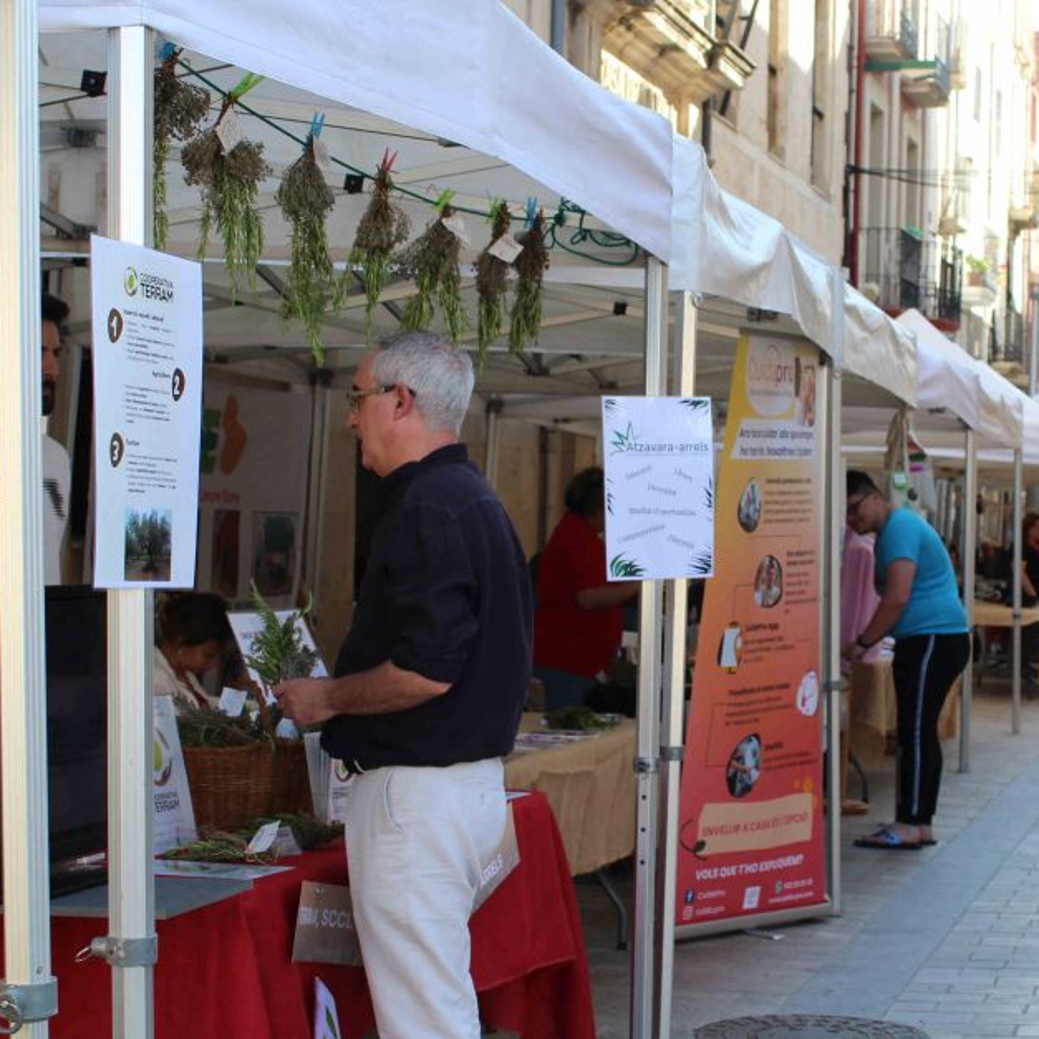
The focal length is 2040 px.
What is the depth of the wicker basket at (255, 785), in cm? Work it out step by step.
Opposite edges: (189, 783), (309, 783)
Actual span ~ 29.4 cm
Span in the image = 309 - 189 = 120 px
Distance = focal length * actual span / span in the image = 2040 * 29.4 / 120 = 499.8 cm
